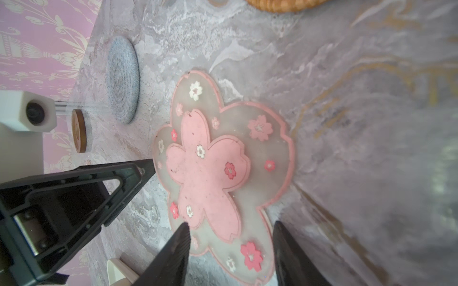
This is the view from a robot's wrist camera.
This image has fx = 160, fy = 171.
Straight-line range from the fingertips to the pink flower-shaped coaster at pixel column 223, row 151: 4.8 cm.
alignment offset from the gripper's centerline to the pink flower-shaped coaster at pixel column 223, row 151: 0.3 cm to the left and 2.8 cm up.
